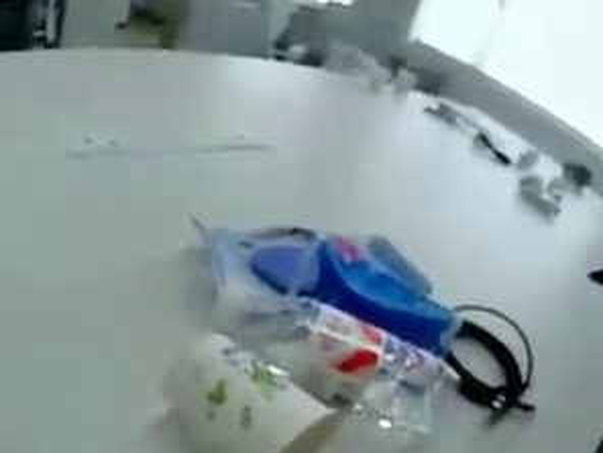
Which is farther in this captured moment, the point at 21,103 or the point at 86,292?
the point at 21,103

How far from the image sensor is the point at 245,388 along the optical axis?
0.668ft

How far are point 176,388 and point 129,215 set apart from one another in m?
0.226

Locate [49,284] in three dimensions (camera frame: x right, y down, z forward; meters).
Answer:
(-0.192, 0.039, 0.288)

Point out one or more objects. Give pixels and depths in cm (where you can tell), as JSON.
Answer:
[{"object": "clear bottle", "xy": [367, 366]}, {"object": "blue plastic bag", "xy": [331, 274], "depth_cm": 34.1}, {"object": "paper cup", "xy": [239, 407], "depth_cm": 19.6}, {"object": "coiled black cable", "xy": [500, 354]}, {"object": "thin white strip", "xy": [168, 145], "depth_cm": 54.3}]

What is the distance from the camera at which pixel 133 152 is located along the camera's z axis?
1.657 ft

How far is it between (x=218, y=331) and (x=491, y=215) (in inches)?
23.26

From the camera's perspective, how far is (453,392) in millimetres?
328

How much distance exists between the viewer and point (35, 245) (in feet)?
1.041

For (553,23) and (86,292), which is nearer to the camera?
(86,292)

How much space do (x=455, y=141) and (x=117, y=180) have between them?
0.942 m

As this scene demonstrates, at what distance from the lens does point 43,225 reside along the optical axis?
0.342 m

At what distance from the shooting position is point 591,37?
1897 millimetres

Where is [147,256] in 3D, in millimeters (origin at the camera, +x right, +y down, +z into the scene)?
(-131, 23, 353)

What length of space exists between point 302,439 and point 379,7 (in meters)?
3.329

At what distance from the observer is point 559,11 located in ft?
6.596

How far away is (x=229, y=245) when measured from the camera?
37.9 centimetres

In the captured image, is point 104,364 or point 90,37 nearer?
point 104,364
